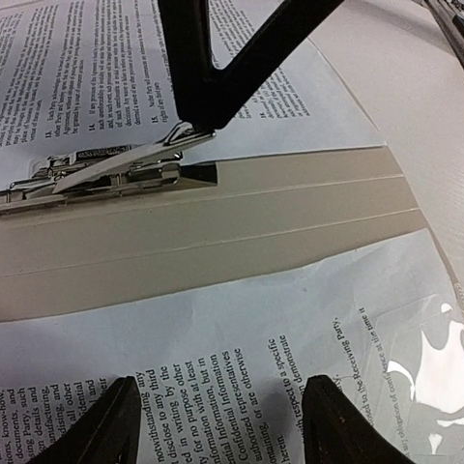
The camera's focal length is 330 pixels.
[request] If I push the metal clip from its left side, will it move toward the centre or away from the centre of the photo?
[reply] toward the centre
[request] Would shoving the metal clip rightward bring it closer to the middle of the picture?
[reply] yes
